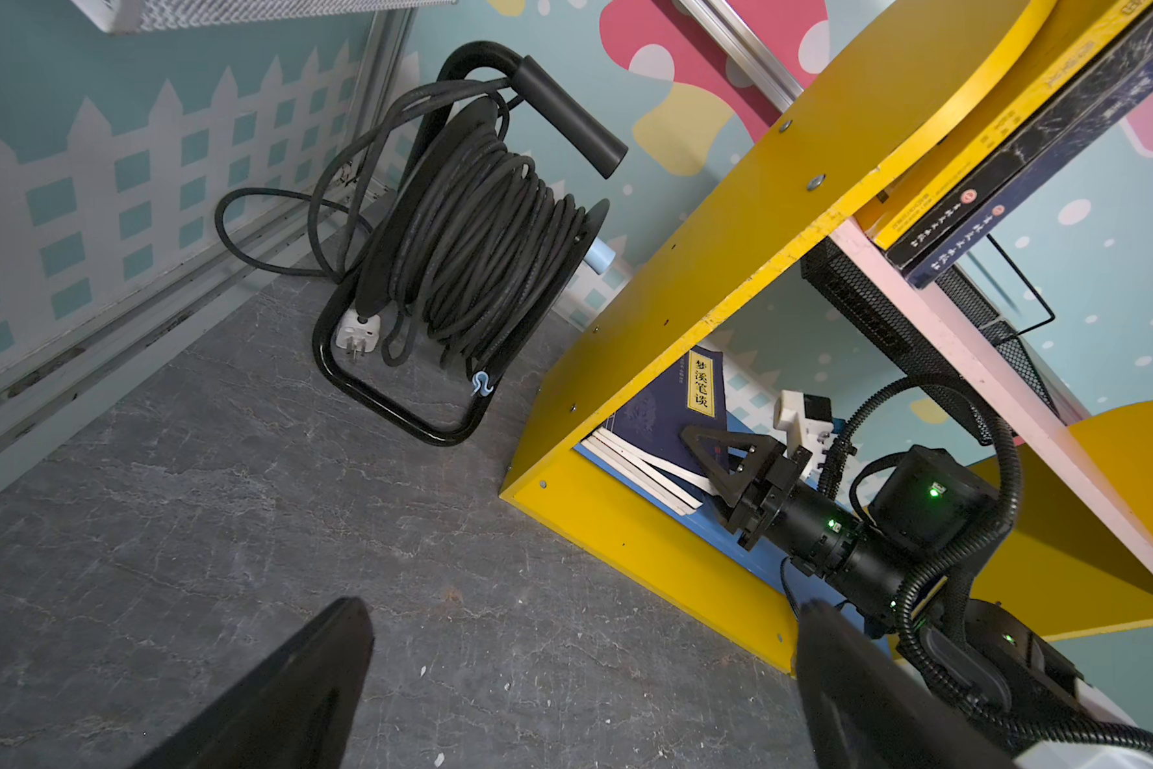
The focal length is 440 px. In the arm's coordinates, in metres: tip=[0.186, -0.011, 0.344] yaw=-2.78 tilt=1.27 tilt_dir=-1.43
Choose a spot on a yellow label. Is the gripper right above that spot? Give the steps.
Yellow label: at (698, 364)
Where the gripper would land: (295, 740)
Offset right in the picture ≈ 0.250 m
Offset up in the picture ≈ 0.304 m
Picture right, in the arm's axes = (cos(yaw), sin(yaw)) = (cos(-2.78), sin(-2.78)) = (-0.935, -0.354)
Picture up, in the arm's axes = (-sin(yaw), cos(yaw)) = (0.354, -0.935)
Move = offset right × picture right + offset up × picture up = 0.250 × (-0.935, -0.354) + 0.304 × (0.354, -0.935) = (-0.126, -0.373) m
New position = tip + move = (0.186, -0.011) + (-0.126, -0.373) = (0.060, -0.384) m
Distance to move = √((-0.126)² + (-0.373)²) = 0.394 m
Lined up (within 0.02 m)? 0.394 ≥ 0.02, so no
